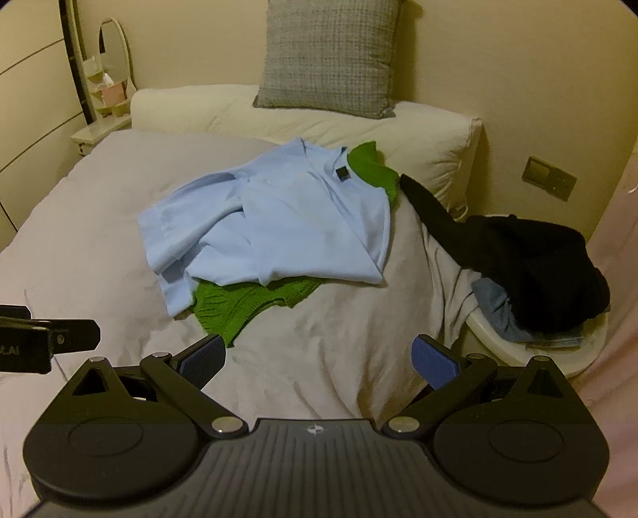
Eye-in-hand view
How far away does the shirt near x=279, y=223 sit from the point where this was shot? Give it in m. 0.509 metres
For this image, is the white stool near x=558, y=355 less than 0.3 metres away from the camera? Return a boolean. false
